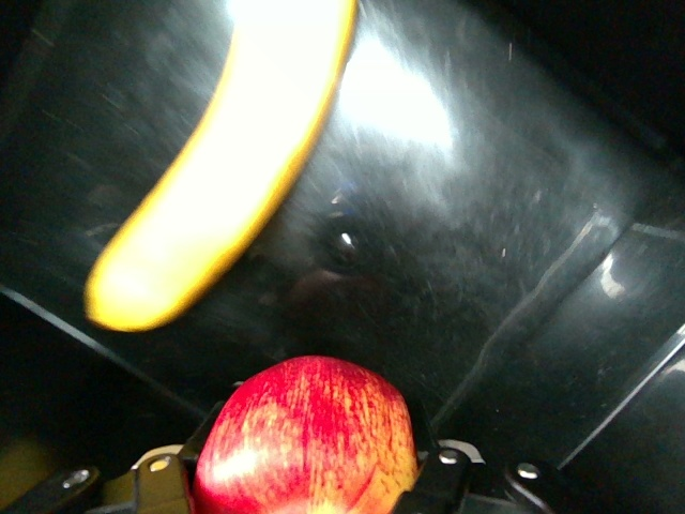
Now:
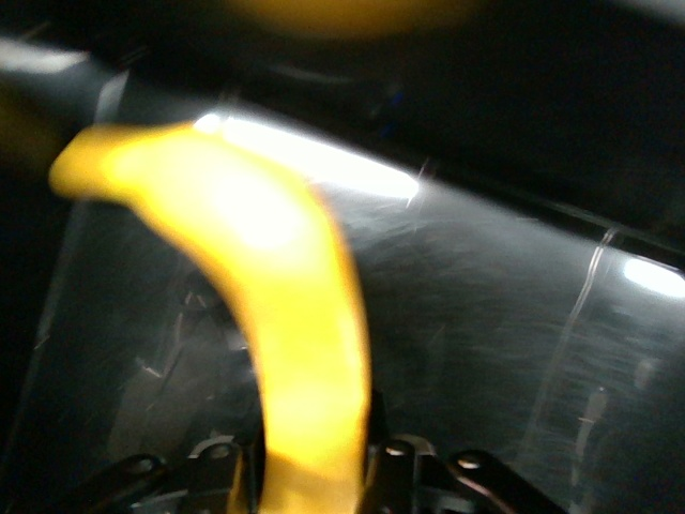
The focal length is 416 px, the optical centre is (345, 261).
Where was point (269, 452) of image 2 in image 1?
moved
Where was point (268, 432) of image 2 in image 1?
moved
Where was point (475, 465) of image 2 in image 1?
on the gripper
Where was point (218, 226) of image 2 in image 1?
out of view
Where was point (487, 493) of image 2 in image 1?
on the gripper
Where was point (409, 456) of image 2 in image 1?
on the gripper
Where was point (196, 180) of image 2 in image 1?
out of view
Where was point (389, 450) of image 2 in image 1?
on the gripper
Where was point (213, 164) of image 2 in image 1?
out of view
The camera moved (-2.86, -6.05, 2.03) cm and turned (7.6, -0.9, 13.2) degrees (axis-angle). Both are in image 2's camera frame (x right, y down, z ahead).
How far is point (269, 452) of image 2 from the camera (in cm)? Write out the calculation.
Same point in image 1: it moved, so can't triangulate
Depth ≈ 12.4 cm
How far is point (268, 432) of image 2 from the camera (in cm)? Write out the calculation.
Same point in image 1: it moved, so can't triangulate
Depth ≈ 12.4 cm
